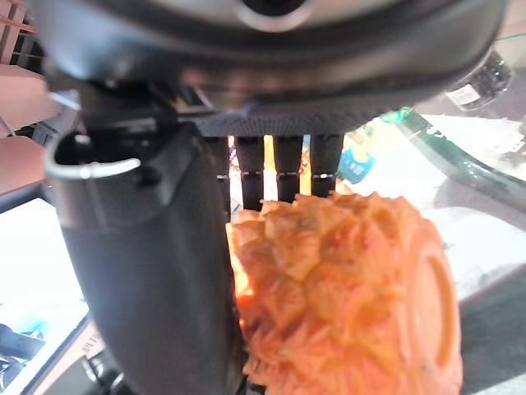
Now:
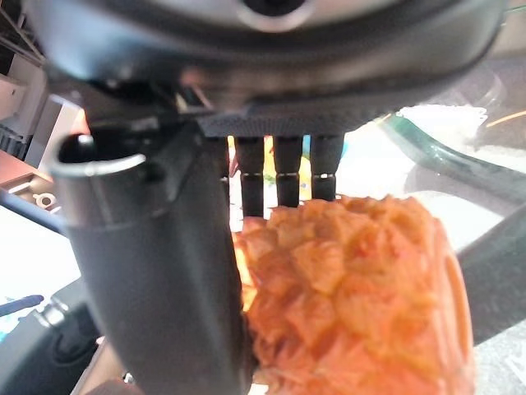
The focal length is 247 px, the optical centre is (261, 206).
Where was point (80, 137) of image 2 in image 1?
on the gripper
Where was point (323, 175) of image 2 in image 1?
on the gripper
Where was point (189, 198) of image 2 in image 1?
on the gripper
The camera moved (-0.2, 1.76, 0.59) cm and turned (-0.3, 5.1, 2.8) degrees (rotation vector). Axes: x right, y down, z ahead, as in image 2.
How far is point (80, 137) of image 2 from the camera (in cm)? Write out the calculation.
In image 1: it moves with the camera, so can't triangulate
Estimated depth ~ 5.5 cm
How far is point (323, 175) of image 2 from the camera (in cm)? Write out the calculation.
In image 1: it moves with the camera, so can't triangulate
Estimated depth ~ 12.9 cm
